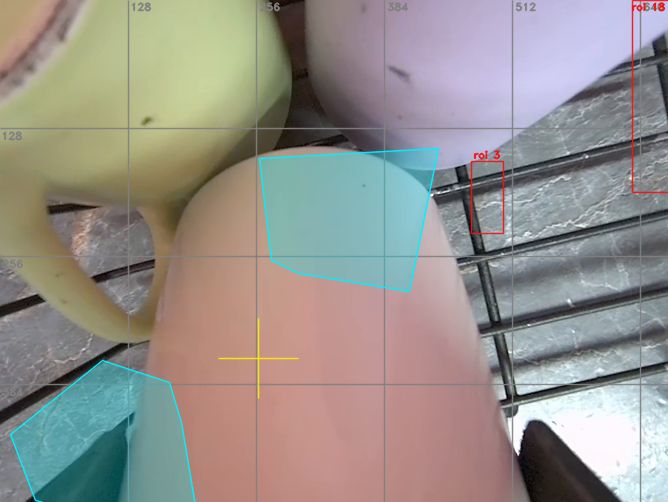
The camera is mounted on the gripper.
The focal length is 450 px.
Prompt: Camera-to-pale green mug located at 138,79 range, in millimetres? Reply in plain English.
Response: Estimated at 78 mm.

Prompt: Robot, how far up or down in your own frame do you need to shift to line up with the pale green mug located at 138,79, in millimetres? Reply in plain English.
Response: Jog 70 mm up.

